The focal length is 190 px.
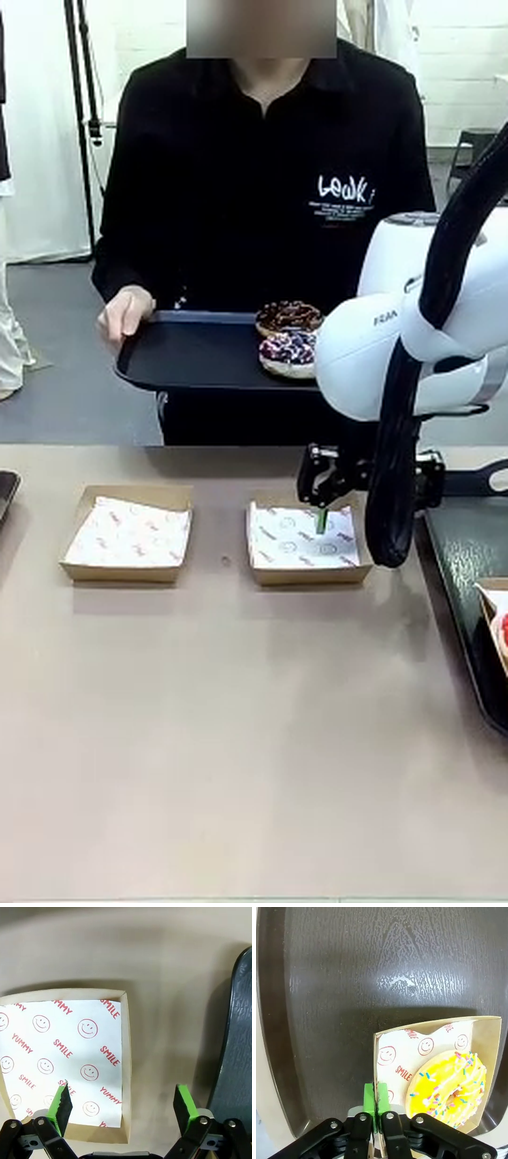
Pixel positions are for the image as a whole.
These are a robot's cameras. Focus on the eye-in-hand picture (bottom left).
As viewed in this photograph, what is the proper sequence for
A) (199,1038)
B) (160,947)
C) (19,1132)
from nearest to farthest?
(19,1132) → (160,947) → (199,1038)

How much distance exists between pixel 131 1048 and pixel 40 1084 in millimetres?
105

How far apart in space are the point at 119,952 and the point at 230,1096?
173 millimetres

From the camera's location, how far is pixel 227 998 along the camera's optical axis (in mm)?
145

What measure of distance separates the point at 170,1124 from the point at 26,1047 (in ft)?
0.569

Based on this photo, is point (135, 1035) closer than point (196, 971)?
No

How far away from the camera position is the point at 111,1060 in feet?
0.552

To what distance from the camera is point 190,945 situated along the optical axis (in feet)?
0.443

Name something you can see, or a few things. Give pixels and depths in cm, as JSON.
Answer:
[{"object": "empty lined box", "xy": [55, 1043], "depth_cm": 16.8}]

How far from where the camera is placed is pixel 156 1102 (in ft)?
0.597

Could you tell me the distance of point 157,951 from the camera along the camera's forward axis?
139 millimetres

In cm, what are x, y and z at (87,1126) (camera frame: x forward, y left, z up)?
(18.9, 4.2, -10.2)

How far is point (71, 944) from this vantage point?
140 mm

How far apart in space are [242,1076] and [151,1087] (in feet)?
0.307

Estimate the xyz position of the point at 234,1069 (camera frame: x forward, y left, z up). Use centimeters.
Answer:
(16.0, -10.4, -3.5)

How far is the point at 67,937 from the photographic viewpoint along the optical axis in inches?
5.45

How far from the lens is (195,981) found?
14.4 centimetres

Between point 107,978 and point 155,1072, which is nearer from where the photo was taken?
point 107,978
